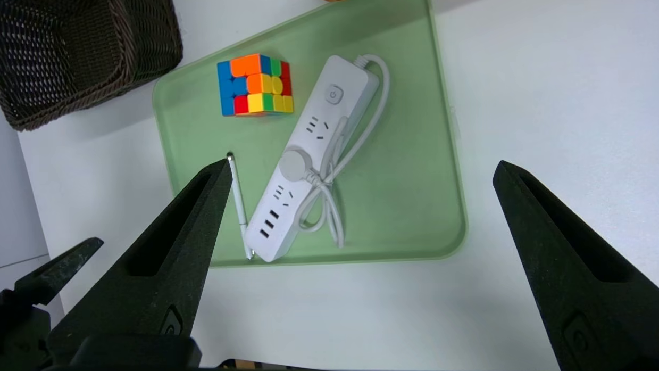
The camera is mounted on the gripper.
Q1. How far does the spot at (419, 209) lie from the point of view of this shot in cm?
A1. The camera is separated from the spot at (419, 209) by 34.5 centimeters.

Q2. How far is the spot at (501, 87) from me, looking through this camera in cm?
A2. The distance from the camera to the spot at (501, 87) is 30.1 centimeters.

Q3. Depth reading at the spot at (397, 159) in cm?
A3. From the look of it, the spot at (397, 159) is 34.9 centimeters from the camera.

